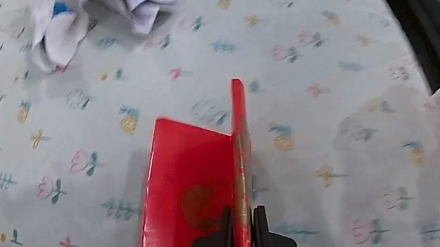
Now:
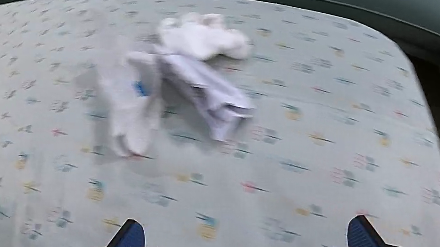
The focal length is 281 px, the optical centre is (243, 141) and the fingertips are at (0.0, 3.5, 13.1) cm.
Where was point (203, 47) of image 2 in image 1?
out of view
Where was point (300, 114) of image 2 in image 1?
[232, 3]
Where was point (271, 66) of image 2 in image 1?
out of view
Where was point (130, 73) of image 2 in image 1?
out of view
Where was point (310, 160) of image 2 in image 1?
[245, 40]
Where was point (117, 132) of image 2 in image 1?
[42, 49]
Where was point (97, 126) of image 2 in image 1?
[28, 54]
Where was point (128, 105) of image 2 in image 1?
[51, 20]
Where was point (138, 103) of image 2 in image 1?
[61, 19]
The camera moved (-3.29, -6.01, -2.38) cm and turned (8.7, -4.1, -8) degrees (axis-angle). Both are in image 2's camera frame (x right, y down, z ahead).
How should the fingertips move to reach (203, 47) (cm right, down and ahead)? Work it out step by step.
Match in image 1: out of view, so can't triangulate
Depth ≈ 28.3 cm
Right of the camera ≈ -4.3 cm
Down from the camera ≈ -9.9 cm
From the fingertips = (right, down, depth) - fingertips = (-4.3, -9.9, 28.3) - (0.0, 3.5, 13.1) = (-4.3, -13.4, 15.2) cm
Would the fingertips close on that exact spot? no
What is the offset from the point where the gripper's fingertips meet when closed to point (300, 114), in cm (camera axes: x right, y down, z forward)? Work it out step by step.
Match in image 1: (232, 3)
Lens distortion: too large to triangulate
Depth ≈ 26.4 cm
Right of the camera = (x - centre x) × depth / focal length = (300 - 243) × 26.4 / 281 = 5.4 cm
Down from the camera = (y - centre y) × depth / focal length = (114 - 141) × 26.4 / 281 = -2.5 cm
From the fingertips = (right, down, depth) - fingertips = (5.4, -2.5, 26.4) - (0.0, 3.5, 13.1) = (5.4, -6.0, 13.3) cm
Would the fingertips close on that exact spot? no
